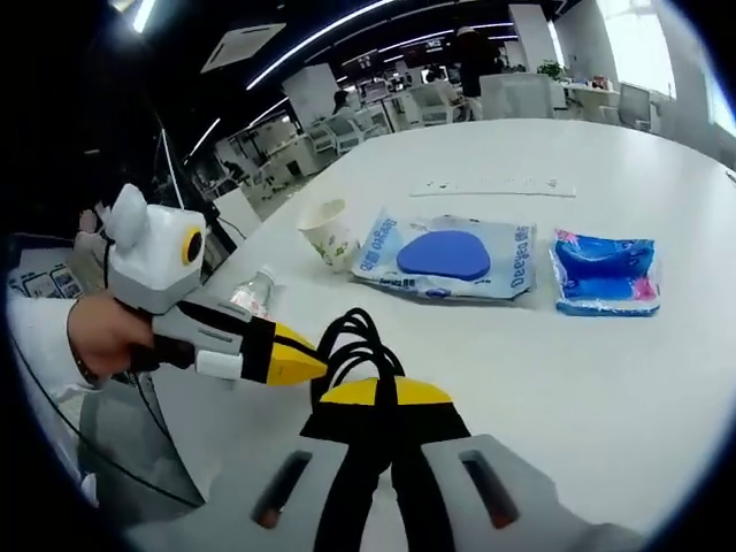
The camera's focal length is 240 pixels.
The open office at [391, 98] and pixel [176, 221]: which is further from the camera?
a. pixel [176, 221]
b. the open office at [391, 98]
b
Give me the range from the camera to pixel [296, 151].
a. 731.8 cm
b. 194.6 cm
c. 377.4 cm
c
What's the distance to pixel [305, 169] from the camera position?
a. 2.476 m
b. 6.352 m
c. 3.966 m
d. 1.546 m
c
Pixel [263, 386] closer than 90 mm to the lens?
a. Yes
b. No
b
